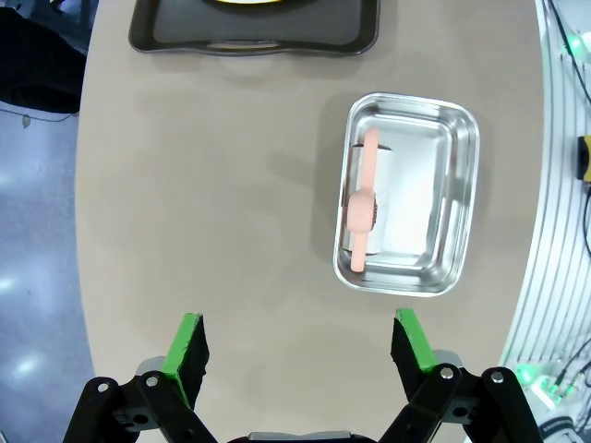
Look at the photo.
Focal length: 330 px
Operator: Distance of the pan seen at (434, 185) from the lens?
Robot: 34.0 centimetres.
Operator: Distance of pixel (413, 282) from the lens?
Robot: 32.3 centimetres.
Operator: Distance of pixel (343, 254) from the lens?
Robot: 32.5 centimetres.
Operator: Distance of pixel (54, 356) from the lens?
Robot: 153.7 centimetres.
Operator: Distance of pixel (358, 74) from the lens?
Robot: 33.0 centimetres.
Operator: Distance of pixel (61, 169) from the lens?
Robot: 133.5 centimetres.
